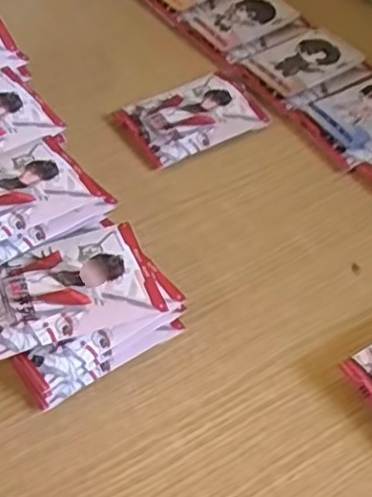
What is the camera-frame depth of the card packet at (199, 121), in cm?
50.2
